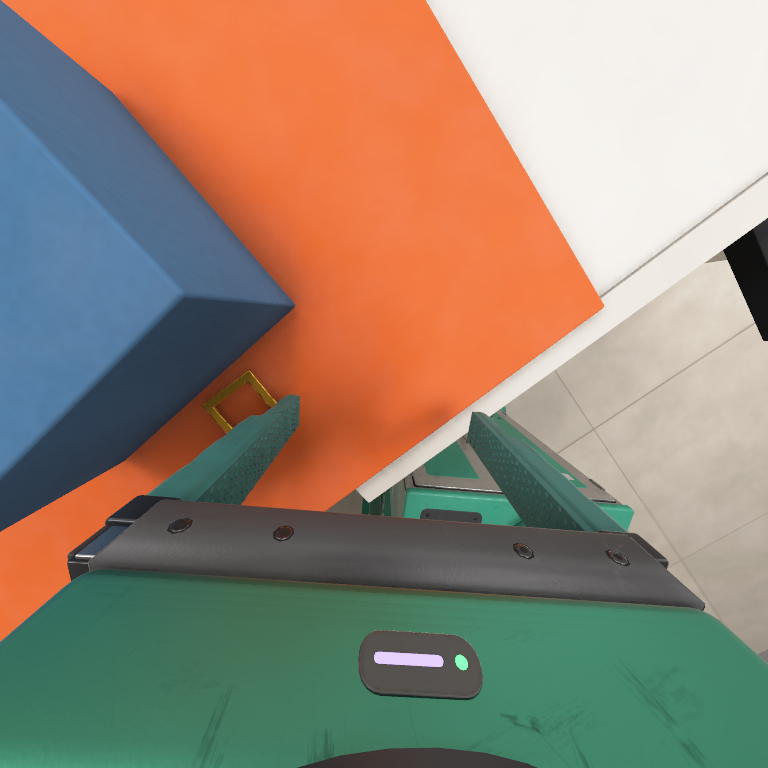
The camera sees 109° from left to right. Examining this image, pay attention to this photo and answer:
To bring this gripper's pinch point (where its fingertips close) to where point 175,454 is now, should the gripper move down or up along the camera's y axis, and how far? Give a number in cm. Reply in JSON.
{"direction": "down", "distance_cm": 3.9}

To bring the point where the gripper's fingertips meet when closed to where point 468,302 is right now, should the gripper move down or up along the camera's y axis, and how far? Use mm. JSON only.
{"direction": "up", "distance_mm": 92}

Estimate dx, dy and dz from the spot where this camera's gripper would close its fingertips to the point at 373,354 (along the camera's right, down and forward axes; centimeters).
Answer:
(-1.0, -5.1, 2.4)

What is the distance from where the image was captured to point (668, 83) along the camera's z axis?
7.71 inches

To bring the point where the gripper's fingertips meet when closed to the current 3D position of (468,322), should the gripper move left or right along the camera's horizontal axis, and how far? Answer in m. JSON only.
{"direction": "right", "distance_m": 0.069}

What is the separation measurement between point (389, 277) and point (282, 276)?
3.33 inches

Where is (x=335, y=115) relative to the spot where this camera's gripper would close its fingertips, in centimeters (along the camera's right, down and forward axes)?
(-3.5, -21.3, -1.8)

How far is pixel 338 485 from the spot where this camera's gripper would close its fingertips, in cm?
10.1

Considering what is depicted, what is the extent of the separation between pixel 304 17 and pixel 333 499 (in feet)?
1.184

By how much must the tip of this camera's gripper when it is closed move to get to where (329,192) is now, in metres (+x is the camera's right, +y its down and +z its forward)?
(-0.041, -0.167, -0.006)

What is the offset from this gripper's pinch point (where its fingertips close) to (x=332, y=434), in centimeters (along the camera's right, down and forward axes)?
(-4.8, 2.0, 4.2)

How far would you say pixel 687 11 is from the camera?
186mm

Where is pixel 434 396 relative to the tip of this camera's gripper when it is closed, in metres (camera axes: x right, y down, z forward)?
(0.044, -0.015, 0.033)

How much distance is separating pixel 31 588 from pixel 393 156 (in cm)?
54.7

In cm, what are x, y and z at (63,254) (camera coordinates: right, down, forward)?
(-10.7, -4.3, 9.1)

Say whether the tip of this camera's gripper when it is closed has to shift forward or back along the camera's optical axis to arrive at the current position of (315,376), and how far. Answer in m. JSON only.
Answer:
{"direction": "forward", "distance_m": 0.028}

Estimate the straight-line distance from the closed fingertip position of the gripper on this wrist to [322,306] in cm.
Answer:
10.3

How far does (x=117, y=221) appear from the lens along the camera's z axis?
0.090m

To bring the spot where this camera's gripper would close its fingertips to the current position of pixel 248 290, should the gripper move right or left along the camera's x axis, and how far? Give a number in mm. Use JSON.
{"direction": "left", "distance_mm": 76}

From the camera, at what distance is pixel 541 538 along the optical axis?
72 millimetres
